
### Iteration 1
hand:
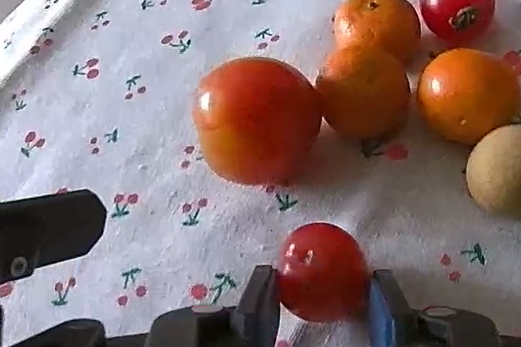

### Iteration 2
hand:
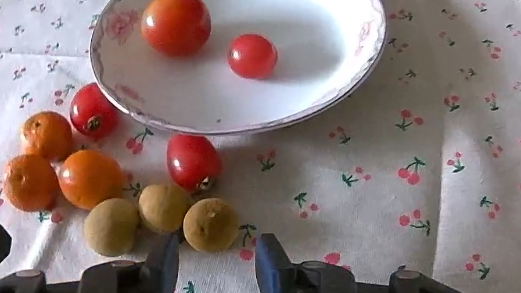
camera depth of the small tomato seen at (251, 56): 9.7 inches
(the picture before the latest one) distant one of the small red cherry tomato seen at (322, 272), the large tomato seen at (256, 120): the large tomato
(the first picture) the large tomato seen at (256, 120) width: 1.7 inches
